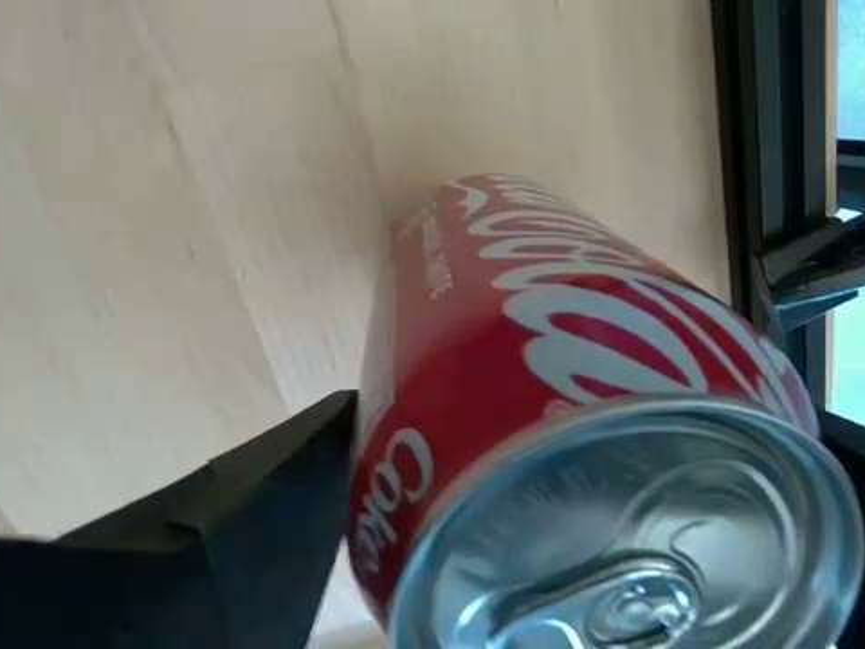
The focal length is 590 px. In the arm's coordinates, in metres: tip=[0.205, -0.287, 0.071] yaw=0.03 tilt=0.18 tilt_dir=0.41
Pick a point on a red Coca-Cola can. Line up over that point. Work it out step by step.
Red Coca-Cola can: pixel (604, 494)
Spot straight below the gripper: (547, 423)
Gap right in the image: about -0.005 m, ignoring height (the point only appears right of the landing spot because of the viewpoint)
Gap up in the image: about 0.012 m, ignoring height (the point only appears below the landing spot because of the viewpoint)
Image right, in the arm's axes = (cos(yaw), sin(yaw)) = (cos(0.03), sin(0.03)) = (1.000, 0.030)
Image up, in the arm's axes = (-sin(yaw), cos(yaw)) = (-0.030, 1.000)
Move = gap right * image right + gap up * image up = -0.005 * (1.000, 0.030) + 0.012 * (-0.030, 1.000) = (-0.005, 0.012) m
Goal = tip + move = (0.205, -0.287) + (-0.005, 0.012) = (0.200, -0.275) m
Length of the move = sqrt((-0.005)^2 + 0.012^2) = 0.013 m
Already lined up (within 0.02 m)? 0.013 < 0.02, so yes
